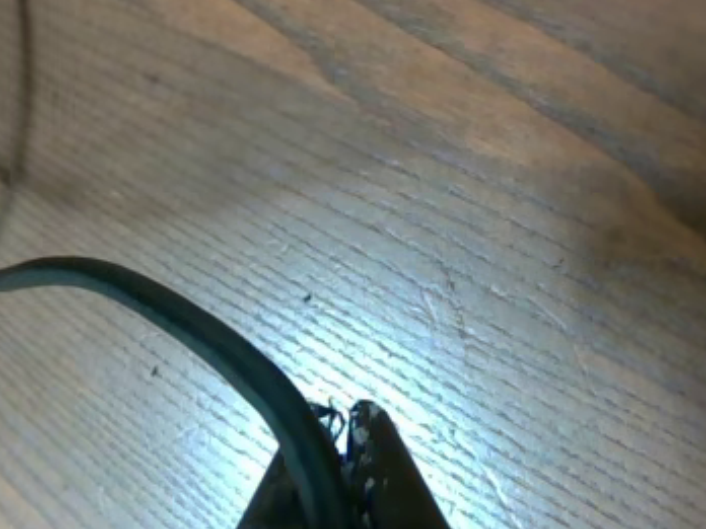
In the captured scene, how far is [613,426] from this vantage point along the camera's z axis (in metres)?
0.146

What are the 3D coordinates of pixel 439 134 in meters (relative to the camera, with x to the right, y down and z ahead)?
(0.020, -0.031, 0.155)

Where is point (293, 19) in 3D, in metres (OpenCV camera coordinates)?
(-0.015, -0.063, 0.166)

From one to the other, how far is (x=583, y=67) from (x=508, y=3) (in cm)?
2.2

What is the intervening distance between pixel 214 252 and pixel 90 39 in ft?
0.250

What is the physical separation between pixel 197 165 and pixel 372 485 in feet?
0.412

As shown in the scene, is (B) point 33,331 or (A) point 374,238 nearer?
(A) point 374,238

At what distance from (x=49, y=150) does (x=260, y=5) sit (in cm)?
8.4

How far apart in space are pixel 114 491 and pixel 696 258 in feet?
0.563

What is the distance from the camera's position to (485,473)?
6.20 inches

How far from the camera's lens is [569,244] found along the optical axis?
5.75 inches

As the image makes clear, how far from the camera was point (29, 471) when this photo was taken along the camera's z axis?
0.213 m

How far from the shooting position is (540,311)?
0.491ft

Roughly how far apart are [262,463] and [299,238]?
0.062 m

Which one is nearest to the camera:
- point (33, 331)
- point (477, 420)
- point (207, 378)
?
point (477, 420)

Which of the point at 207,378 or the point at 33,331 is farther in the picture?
the point at 33,331

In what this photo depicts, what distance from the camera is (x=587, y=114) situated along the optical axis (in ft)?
0.467

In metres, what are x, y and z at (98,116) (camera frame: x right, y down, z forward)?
(-0.076, -0.044, 0.191)

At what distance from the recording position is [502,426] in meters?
0.155

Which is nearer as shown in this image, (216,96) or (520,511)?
(520,511)

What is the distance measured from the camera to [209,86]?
0.579 feet

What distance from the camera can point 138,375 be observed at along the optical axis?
7.61 inches

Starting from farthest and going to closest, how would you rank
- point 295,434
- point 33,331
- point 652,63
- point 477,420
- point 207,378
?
point 33,331 > point 207,378 > point 477,420 > point 652,63 > point 295,434
